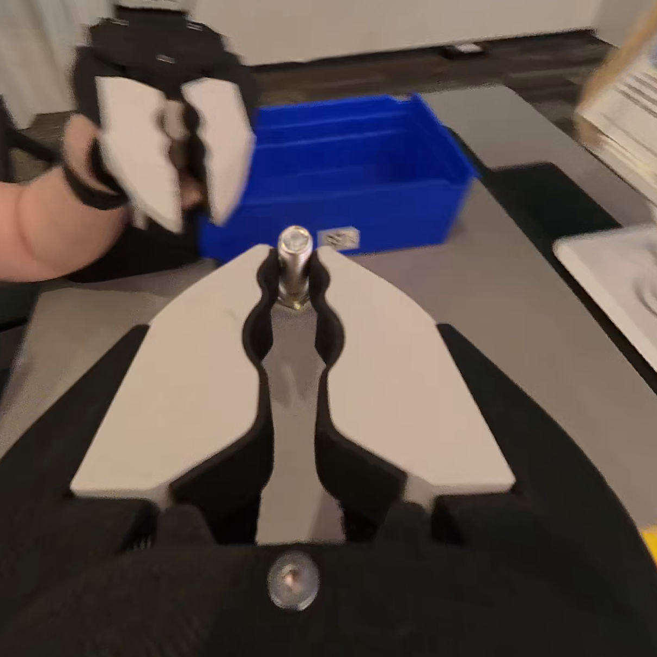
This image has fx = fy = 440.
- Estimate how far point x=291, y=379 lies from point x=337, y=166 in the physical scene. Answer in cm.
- ~35.7cm
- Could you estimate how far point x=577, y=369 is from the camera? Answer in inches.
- ~16.6in
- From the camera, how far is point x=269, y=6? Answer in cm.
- ~237.6cm
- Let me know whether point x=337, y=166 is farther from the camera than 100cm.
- no
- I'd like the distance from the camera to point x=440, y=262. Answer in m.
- ~0.509m
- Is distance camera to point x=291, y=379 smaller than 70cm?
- yes
